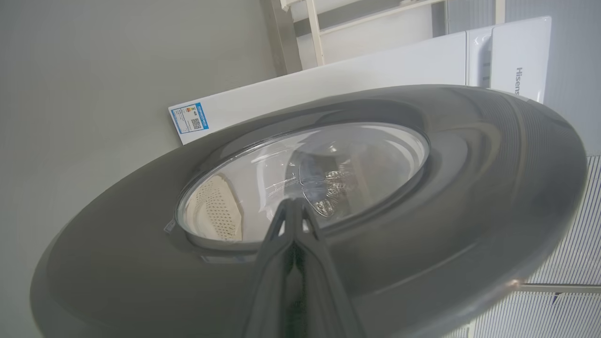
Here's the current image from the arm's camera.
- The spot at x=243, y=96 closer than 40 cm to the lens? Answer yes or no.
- No
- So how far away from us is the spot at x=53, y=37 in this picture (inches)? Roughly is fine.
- 15 in
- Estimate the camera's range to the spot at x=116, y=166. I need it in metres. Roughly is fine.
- 0.47 m
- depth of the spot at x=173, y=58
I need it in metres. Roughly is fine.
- 0.62 m
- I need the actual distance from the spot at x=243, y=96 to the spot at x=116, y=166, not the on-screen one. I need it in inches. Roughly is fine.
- 12 in
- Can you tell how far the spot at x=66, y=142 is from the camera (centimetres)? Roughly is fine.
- 40 cm
